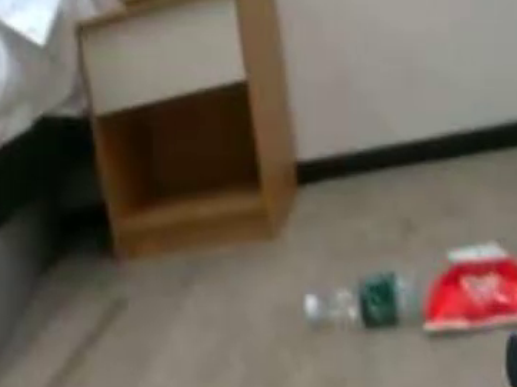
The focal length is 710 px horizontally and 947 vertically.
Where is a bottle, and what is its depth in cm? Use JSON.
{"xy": [386, 300], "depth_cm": 109.3}
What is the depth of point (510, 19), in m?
1.58
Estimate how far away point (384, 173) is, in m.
1.75
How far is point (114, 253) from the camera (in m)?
1.78
